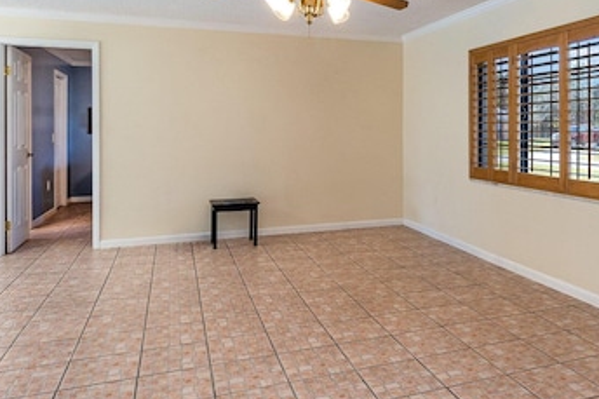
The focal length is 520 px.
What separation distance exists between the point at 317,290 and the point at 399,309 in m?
0.78

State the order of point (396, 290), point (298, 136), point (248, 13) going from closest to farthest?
point (396, 290)
point (248, 13)
point (298, 136)

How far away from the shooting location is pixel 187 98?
596 centimetres

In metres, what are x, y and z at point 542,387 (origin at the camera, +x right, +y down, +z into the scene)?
(1.20, 0.93, 2.47)

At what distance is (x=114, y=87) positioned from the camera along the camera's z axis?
19.0ft

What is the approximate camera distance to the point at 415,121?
6.19 metres

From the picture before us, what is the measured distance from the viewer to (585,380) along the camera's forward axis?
2.50 m

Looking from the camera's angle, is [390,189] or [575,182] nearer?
[575,182]

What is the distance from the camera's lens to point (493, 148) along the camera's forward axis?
4.58 m

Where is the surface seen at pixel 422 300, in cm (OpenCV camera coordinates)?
(92, 74, 382)

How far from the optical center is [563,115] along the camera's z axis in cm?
361

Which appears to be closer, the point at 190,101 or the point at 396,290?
the point at 396,290

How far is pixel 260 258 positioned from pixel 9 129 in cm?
285

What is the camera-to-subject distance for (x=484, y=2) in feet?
14.6

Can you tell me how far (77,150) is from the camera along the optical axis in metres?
9.68

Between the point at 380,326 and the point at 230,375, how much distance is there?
1.00 meters

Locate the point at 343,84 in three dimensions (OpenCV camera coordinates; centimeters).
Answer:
(57, -143, 632)

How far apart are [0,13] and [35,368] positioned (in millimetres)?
3919

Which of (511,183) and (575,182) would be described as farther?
(511,183)

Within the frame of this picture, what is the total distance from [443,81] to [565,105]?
199 cm

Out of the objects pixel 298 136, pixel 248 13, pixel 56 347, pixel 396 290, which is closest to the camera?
pixel 56 347

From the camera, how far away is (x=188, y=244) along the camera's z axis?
600 centimetres

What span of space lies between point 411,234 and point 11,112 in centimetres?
439
